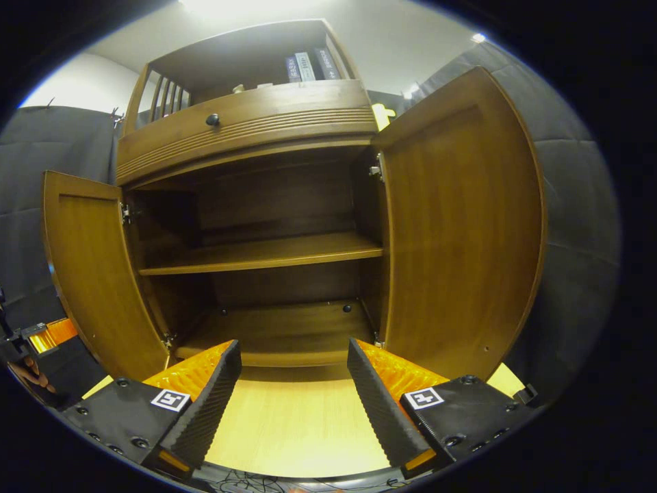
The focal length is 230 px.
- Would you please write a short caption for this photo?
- Robot gripper facing a wooden cabinet
- Compare the depth of the point at [339, 322] and the point at [406, 246]; which is closer to the camera? Tell me briefly.
- the point at [406, 246]
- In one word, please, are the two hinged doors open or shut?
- Open
- Checking: how far is the shoe cabinet at [265, 130] from my camera right now? Round it. Tell me briefly.
- Roughly 0.28 m from the viewpoint.
- Quick one: depth of the point at [404, 323]? Round it. Tell me briefly.
- About 0.31 m from the camera.
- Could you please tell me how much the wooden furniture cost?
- The photo can't show what the furniture cost, so I can't tell.
